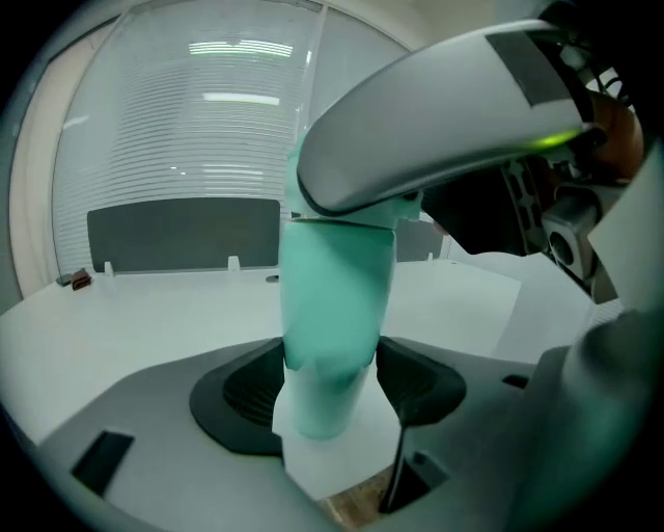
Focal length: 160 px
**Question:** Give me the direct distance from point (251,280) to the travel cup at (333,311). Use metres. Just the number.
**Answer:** 0.469

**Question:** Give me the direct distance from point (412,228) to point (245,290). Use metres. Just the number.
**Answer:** 0.869

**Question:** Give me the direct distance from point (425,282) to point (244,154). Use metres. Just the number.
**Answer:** 0.826

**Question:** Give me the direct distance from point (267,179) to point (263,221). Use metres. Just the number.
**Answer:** 0.161

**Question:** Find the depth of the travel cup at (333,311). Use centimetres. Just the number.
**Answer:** 6.2

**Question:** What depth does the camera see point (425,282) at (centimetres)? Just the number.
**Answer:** 55.6

